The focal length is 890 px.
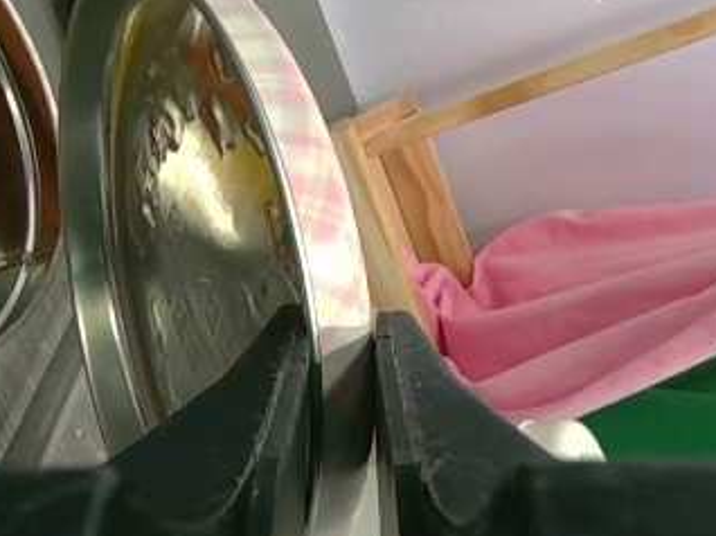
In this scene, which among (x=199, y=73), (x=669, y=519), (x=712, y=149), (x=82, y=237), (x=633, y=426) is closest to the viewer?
(x=669, y=519)

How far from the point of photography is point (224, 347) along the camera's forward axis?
0.631 ft

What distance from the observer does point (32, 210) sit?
25.4 centimetres

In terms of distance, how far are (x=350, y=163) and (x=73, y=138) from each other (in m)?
0.362

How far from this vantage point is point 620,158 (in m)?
0.796

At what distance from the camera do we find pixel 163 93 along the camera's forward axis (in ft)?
0.658

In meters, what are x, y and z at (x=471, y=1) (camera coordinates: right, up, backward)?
(0.102, 0.240, -0.783)

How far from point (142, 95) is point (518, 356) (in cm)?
47.4

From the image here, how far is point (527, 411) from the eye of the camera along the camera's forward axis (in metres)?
0.564

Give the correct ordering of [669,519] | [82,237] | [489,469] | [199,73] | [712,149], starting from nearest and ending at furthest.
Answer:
[669,519], [489,469], [199,73], [82,237], [712,149]

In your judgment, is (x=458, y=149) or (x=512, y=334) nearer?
(x=512, y=334)

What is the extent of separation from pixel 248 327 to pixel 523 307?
0.496 metres

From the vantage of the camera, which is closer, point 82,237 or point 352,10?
point 82,237

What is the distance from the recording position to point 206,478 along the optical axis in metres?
0.078

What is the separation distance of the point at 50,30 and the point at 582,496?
0.391m

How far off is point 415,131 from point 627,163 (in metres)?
0.239

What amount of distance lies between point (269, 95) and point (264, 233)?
0.052 meters

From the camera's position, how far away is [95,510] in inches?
1.52

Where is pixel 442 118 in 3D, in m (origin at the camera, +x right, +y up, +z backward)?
(0.063, 0.112, -0.655)

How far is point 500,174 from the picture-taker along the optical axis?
822 mm

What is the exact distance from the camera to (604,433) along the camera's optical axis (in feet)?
2.104

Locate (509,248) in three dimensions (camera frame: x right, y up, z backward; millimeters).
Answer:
(138, 18, -804)

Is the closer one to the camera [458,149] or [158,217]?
[158,217]
